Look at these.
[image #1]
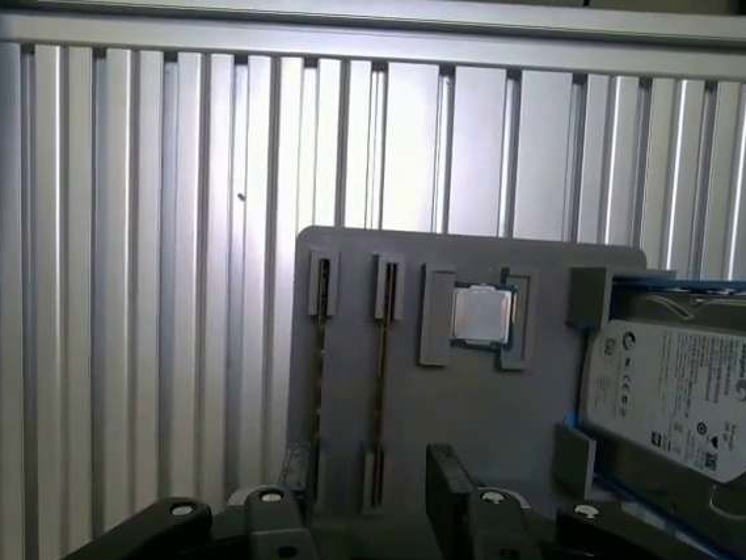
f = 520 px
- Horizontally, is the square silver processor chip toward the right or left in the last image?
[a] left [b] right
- [b] right
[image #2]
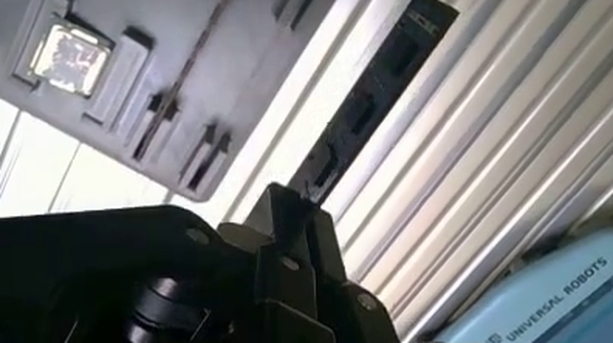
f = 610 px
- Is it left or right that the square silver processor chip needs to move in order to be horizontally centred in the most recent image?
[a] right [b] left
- [a] right
